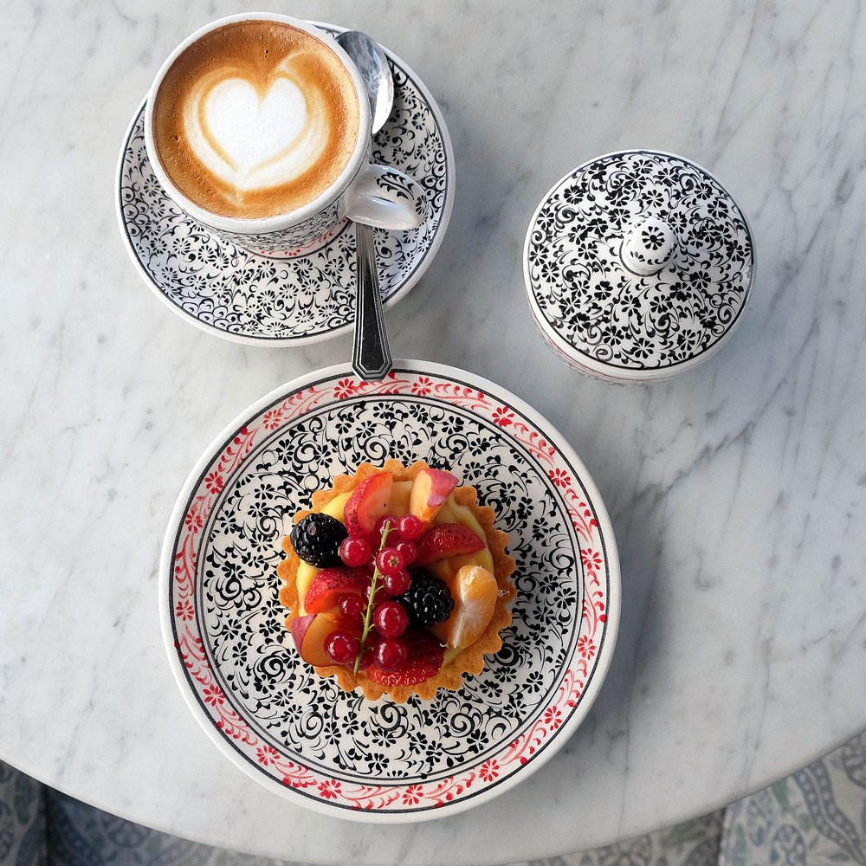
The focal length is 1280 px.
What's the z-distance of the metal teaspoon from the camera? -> Approximately 51.2 centimeters
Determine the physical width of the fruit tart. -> Approximately 8.9 centimeters
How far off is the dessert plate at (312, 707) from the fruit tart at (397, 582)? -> Approximately 7.4 centimeters
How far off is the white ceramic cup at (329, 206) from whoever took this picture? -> Approximately 48.3 centimeters
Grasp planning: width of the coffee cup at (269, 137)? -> Approximately 8.5 centimeters
